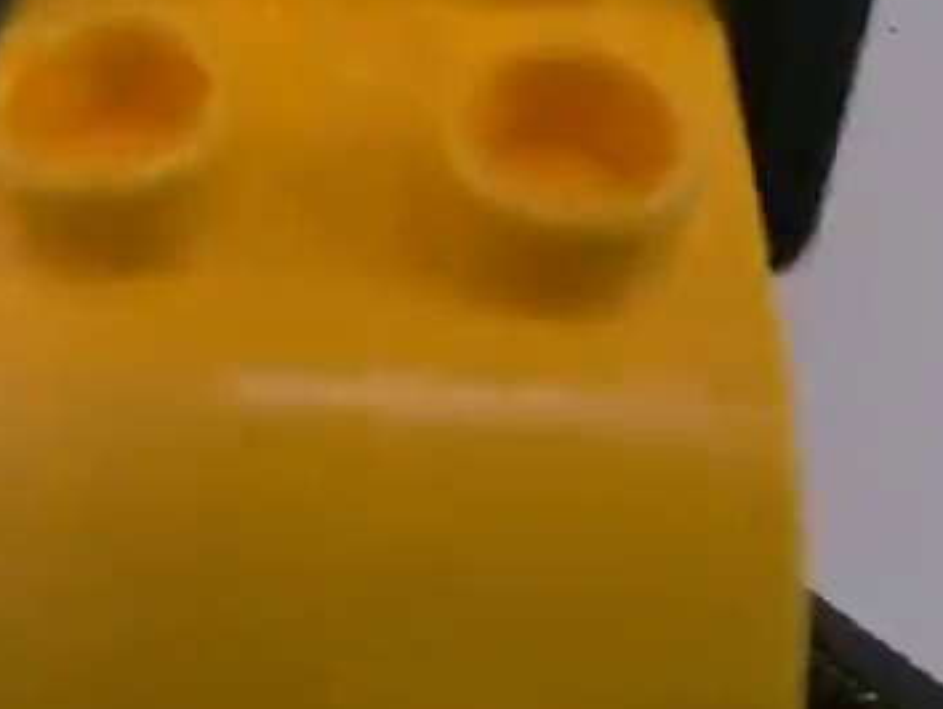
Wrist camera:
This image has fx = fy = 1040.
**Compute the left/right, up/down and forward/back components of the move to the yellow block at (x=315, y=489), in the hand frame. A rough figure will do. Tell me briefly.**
Looks like 0 inches left, 2 inches up and 2 inches back.

